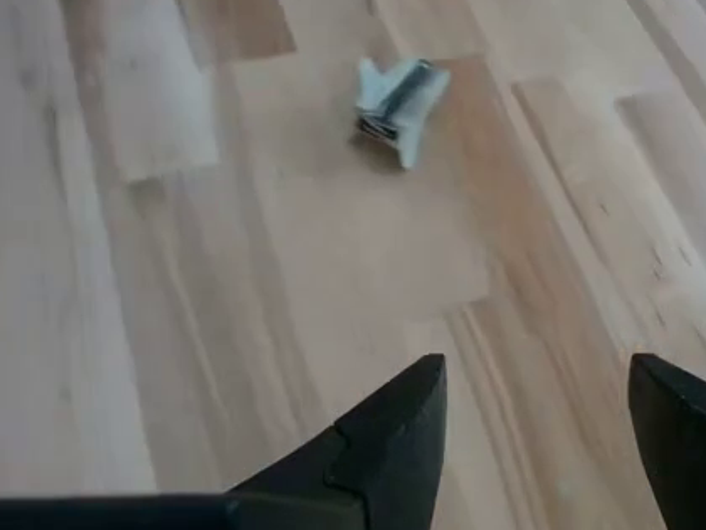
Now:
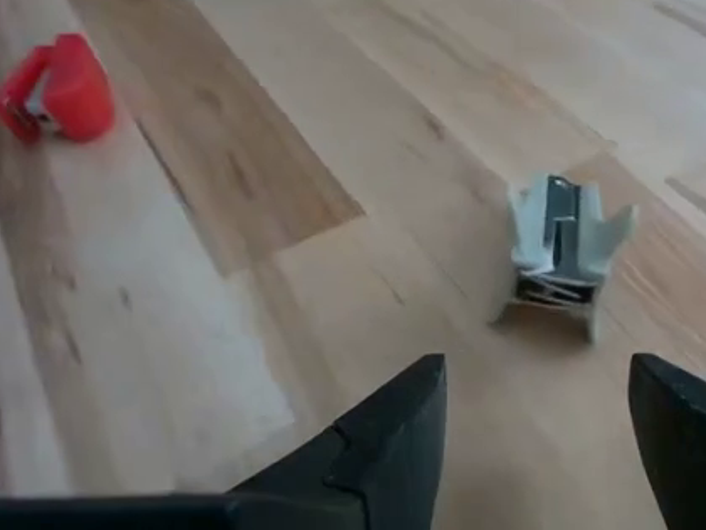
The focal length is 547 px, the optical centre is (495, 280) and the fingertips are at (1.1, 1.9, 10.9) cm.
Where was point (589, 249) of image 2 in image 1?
[405, 109]
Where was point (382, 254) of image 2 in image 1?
[299, 81]
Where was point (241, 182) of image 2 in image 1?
[222, 8]
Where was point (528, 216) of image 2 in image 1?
[382, 80]
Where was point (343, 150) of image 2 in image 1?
[298, 1]
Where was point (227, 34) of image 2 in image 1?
out of view
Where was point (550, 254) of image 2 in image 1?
[385, 107]
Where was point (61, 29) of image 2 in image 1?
out of view
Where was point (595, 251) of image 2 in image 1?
[409, 113]
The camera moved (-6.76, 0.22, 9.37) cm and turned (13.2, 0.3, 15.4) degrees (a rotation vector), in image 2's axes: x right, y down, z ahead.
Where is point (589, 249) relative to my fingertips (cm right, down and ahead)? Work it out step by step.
Match in image 1: (405, 109)
Lens distortion: small
Corrected for the turn = (405, 109) rotated by (-13.2, -0.3, -15.4) degrees = (381, 267)
Disparity in x = 381 - 589 = -208 px
Pixels from centre = 381 - 495 = -114 px
Depth = (focal length * move right - pixels from centre * move ahead) / disparity = (547 * (-6.76) - (-114) * 9.37) / (-208) = (-3697.72 - (-1068.18)) / (-208) = -2629.54 / (-208) = 12.6 cm
Right of the camera = (x - centre x) * depth / focal length = (589 - 495) * 12.6 / 547 = 2.2 cm
Down from the camera = (y - centre y) * depth / focal length = (249 - 280) * 12.6 / 547 = -0.7 cm
Offset = (right, down, depth) - fingertips = (2.2, -0.7, 12.6) - (1.1, 1.9, 10.9) = (1.1, -2.6, 1.7) cm
Would closing now pinch that exact spot? no
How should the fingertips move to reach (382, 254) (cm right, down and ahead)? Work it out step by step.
Match in image 1: (299, 81)
Lens distortion: small
Corrected for the turn = (299, 81) rotated by (-13.2, -0.3, -15.4) degrees = (277, 269)
Disparity in x = 277 - 382 = -105 px
Pixels from centre = 277 - 495 = -218 px
Depth = (focal length * move right - pixels from centre * move ahead) / disparity = (547 * (-6.76) - (-218) * 9.37) / (-105) = (-3697.72 - (-2042.66)) / (-105) = -1655.06 / (-105) = 15.8 cm
Right of the camera = (x - centre x) * depth / focal length = (382 - 495) * 15.8 / 547 = -3.3 cm
Down from the camera = (y - centre y) * depth / focal length = (254 - 280) * 15.8 / 547 = -0.8 cm
Offset = (right, down, depth) - fingertips = (-3.3, -0.8, 15.8) - (1.1, 1.9, 10.9) = (-4.4, -2.7, 4.9) cm
Would closing now pinch that exact spot? no
